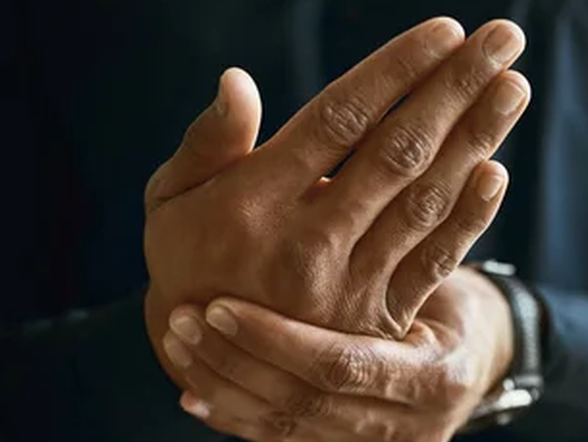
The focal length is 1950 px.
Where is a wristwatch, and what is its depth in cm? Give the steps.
Position in the image: (523, 354)
Edges: (507, 423), (513, 267)
Size in pixels = sqrt((513 - 507)^2 + (423 - 267)^2) = 156 px
Physical size: about 6.5 cm
Depth = focal length * physical size / size in pixels = 1950 * 6.5 / 156 = 81.2 cm
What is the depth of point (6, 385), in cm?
88.3
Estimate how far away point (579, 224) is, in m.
0.911
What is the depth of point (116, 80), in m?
0.874
